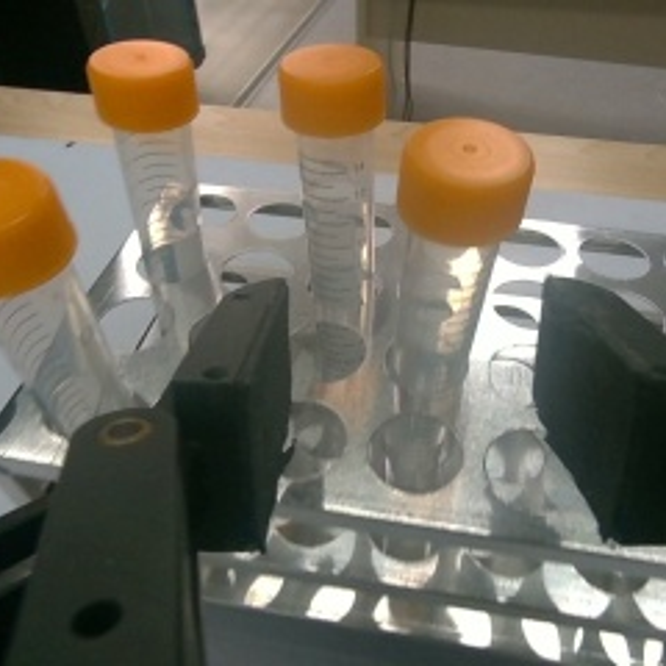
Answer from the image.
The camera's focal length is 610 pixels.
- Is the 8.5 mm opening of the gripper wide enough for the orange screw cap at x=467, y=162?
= no
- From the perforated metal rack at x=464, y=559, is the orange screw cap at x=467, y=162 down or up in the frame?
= up
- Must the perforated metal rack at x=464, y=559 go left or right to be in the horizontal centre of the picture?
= left
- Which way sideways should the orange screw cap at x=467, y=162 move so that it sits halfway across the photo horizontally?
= left
